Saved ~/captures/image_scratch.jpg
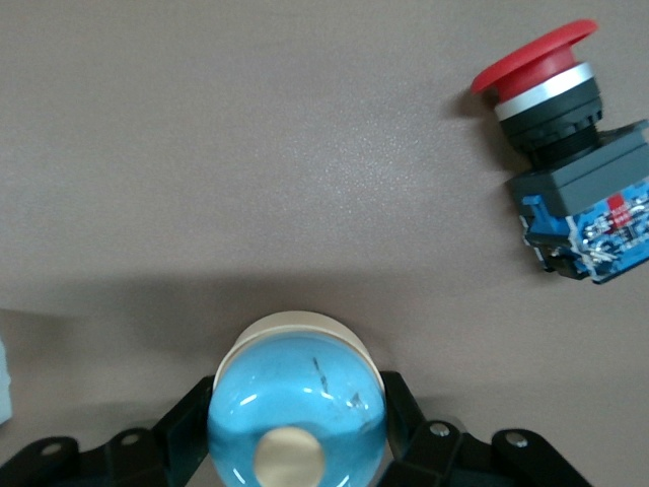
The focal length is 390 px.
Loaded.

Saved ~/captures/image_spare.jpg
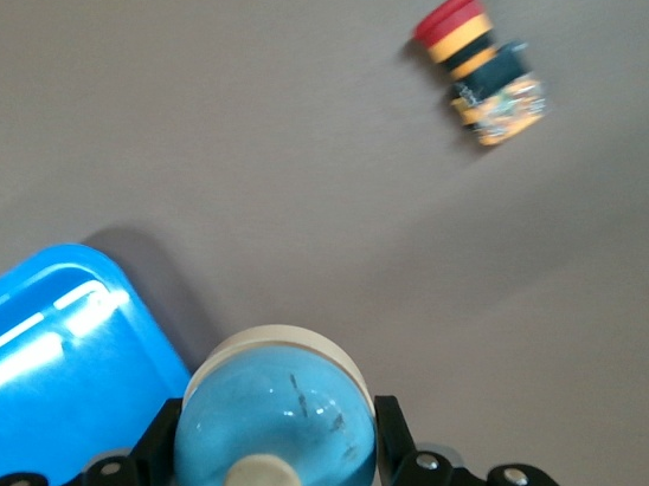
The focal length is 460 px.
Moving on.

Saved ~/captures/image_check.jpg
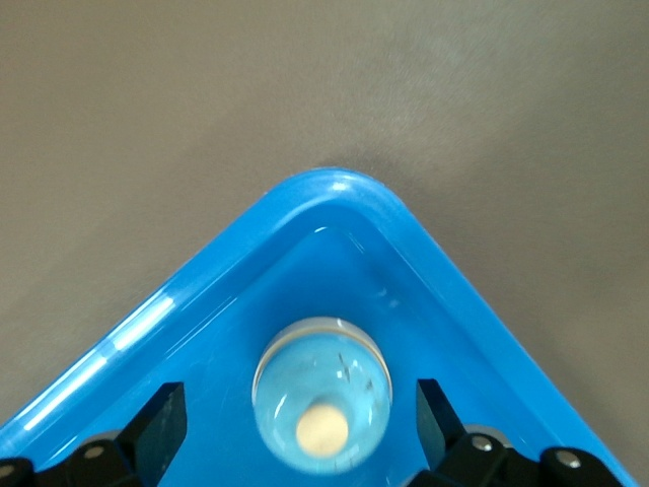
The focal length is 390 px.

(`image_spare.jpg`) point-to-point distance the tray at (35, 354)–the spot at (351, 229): 8 inches.
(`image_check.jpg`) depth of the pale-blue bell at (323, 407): 6 inches.
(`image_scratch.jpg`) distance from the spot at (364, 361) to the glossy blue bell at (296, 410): 1 inch.
